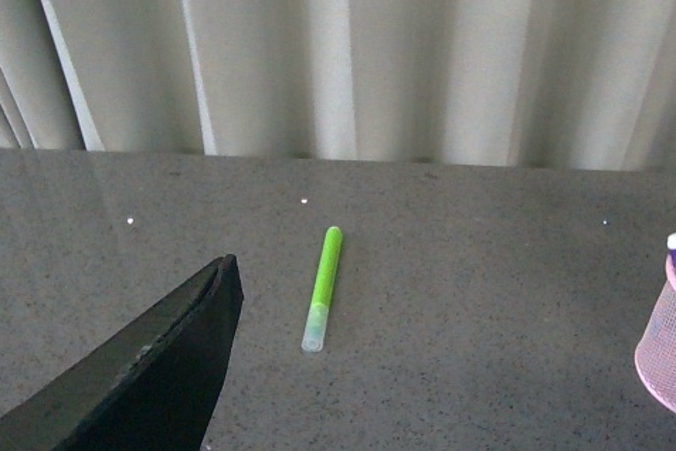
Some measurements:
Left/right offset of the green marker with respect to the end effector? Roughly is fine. Left: 8 centimeters.
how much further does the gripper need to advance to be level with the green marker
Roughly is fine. 27 centimeters.
